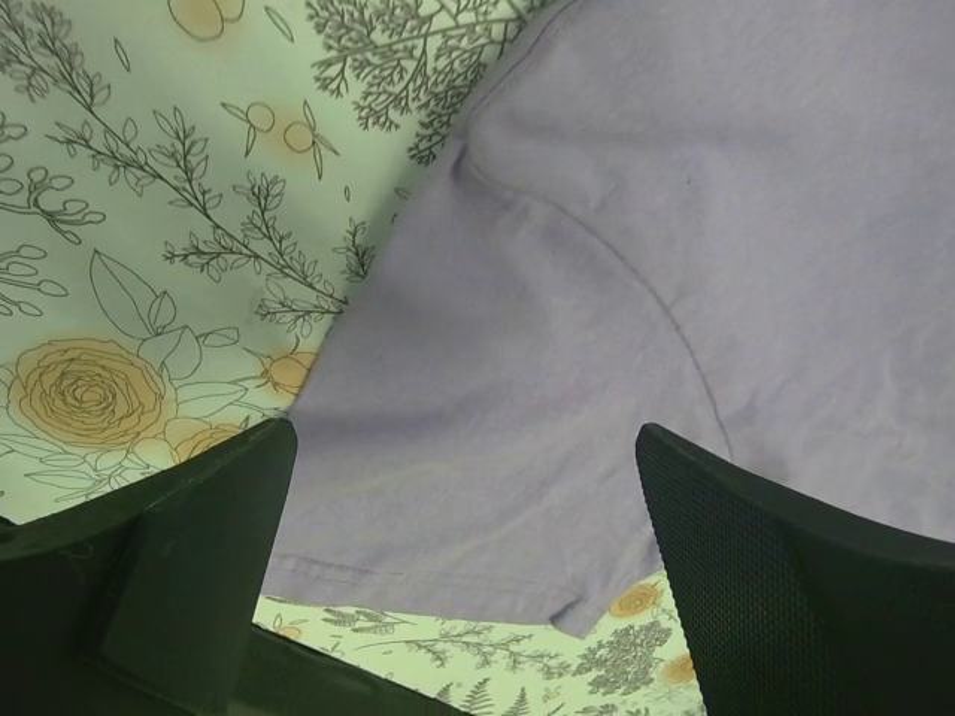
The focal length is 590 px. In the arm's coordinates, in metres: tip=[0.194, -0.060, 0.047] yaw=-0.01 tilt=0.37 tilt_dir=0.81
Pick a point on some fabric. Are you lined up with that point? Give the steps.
Fabric: at (681, 227)
Where the gripper would land: (430, 356)
Offset right in the picture ≈ 0.076 m
Offset up in the picture ≈ 0.036 m
Picture right, in the arm's axes = (cos(yaw), sin(yaw)) = (cos(-0.01), sin(-0.01)) = (1.000, -0.010)
Picture up, in the arm's axes = (-sin(yaw), cos(yaw)) = (0.010, 1.000)
Move = offset right × picture right + offset up × picture up = 0.076 × (1.000, -0.010) + 0.036 × (0.010, 1.000) = (0.076, 0.035) m
Target = tip + move = (0.194, -0.060) + (0.076, 0.035) = (0.270, -0.025) m
Length of the move = √(0.076² + 0.035²) = 0.084 m
Lined up (within 0.02 m)? 0.084 ≥ 0.02, so no
